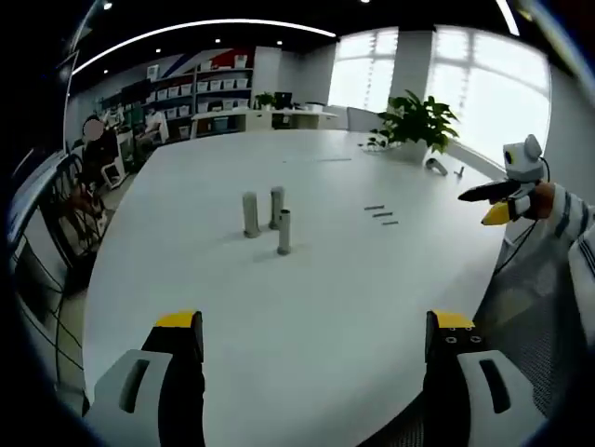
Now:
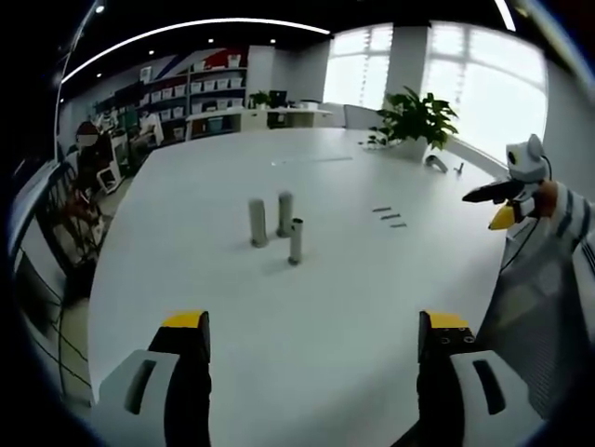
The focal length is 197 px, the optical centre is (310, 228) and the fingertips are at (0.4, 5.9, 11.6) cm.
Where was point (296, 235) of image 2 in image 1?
[284, 226]
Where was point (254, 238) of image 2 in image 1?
[246, 230]
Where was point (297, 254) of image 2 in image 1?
[285, 245]
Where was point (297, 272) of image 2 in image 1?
[287, 263]
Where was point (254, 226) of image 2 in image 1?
[247, 218]
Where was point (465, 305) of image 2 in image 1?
[457, 304]
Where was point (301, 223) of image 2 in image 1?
[288, 213]
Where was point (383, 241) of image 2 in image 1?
[374, 238]
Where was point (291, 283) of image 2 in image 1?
[281, 275]
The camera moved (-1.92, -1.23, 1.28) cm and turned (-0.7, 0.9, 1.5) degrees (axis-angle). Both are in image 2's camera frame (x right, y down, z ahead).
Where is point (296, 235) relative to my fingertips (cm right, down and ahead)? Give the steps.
Match in image 1: (284, 226)
Lens distortion: small
With the camera's turn undone = (284, 226) rotated by (0.7, -0.9, -1.5) degrees = (281, 224)
Parallax in x = 281 − 296 = -15 px
Pixels from centre = 281 − 310 = -29 px
Depth = (focal length × move right − pixels from centre × move ahead) / parallax = (197 × (-1.92) − (-29) × 1.28) / (-15) = (-378.24 − (-37.12)) / (-15) = -341.12 / (-15) = 22.7 cm
Right of the camera = (x − centre x) × depth / focal length = (296 − 310) × 22.7 / 197 = -1.6 cm
Down from the camera = (y − centre y) × depth / focal length = (235 − 228) × 22.7 / 197 = 0.8 cm
From the fingertips = (right, down, depth) − fingertips = (-1.6, 0.8, 22.7) − (0.4, 5.9, 11.6) = (-2.0, -5.1, 11.1) cm
Between the fingers? no
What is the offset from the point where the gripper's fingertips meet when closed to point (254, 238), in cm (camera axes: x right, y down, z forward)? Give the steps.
Match in image 1: (246, 230)
Lens distortion: too large to triangulate
Depth by eye ≈ 26.0 cm
Right of the camera ≈ -7.6 cm
Down from the camera ≈ 1.4 cm
From the fingertips = (right, down, depth) − fingertips = (-7.6, 1.4, 26.0) − (0.4, 5.9, 11.6) = (-8.0, -4.5, 14.4) cm
Between the fingers? no
